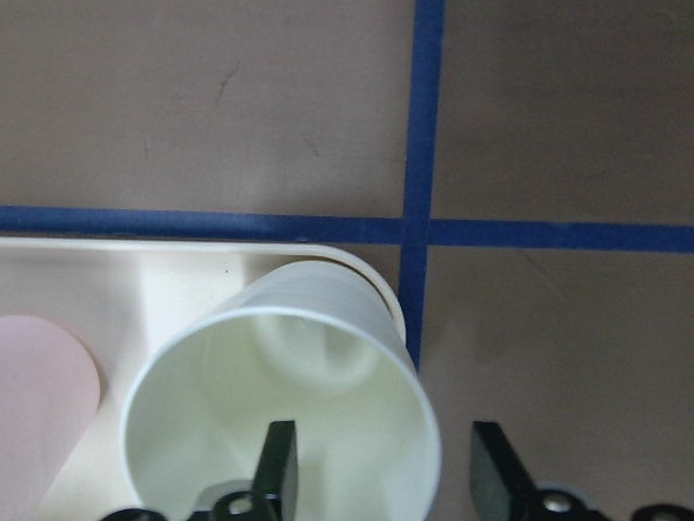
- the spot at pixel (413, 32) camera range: 18 cm
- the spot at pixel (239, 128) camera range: 19 cm
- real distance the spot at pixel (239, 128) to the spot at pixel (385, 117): 5 cm
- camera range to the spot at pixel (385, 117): 19 cm
